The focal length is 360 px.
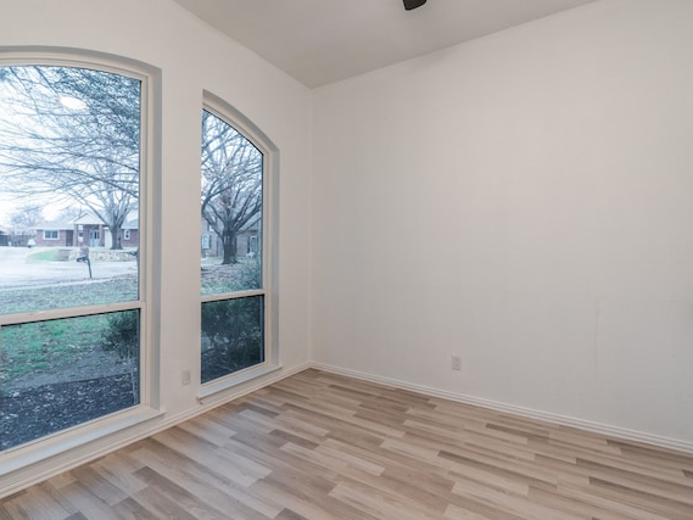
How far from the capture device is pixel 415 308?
3.42 metres

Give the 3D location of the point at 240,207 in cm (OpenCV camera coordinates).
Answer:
(-103, -51, 343)

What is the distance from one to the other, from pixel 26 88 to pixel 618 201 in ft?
12.8

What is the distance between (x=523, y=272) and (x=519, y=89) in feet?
4.83

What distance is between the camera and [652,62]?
252cm

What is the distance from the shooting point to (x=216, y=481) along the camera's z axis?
6.59 ft

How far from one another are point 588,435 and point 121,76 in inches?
165

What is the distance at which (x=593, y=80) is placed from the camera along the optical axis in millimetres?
2678

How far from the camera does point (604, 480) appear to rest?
210cm

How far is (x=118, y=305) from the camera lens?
2.45 metres

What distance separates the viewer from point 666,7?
247cm

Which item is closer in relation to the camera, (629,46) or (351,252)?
(629,46)

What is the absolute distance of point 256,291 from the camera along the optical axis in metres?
3.58

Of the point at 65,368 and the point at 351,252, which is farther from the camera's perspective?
the point at 351,252

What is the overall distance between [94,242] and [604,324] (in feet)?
11.9

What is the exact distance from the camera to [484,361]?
10.2 ft

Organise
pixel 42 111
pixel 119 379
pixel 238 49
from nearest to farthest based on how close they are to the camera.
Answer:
pixel 42 111
pixel 119 379
pixel 238 49

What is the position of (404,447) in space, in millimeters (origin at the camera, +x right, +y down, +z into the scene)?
(386, 1251, 2408)

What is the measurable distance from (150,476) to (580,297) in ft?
10.2

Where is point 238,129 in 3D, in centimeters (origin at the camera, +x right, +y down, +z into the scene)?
(-103, -124, 336)

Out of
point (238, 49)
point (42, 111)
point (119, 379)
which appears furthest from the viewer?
point (238, 49)

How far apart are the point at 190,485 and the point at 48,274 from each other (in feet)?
5.02
